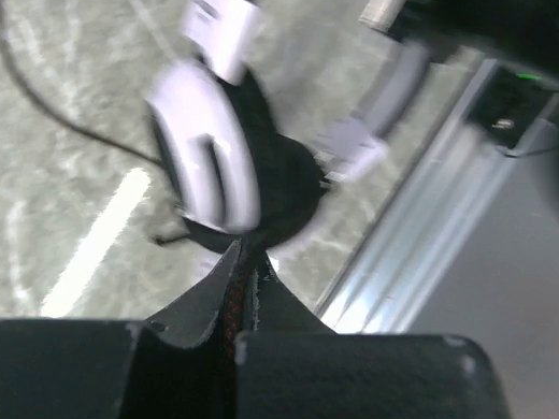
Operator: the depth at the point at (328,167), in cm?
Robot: 28.3 cm
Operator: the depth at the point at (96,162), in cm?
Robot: 40.5 cm
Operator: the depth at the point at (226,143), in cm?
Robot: 19.3 cm
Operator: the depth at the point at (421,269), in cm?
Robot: 46.7 cm
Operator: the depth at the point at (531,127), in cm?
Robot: 46.2 cm
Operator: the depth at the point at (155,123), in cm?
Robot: 21.8 cm
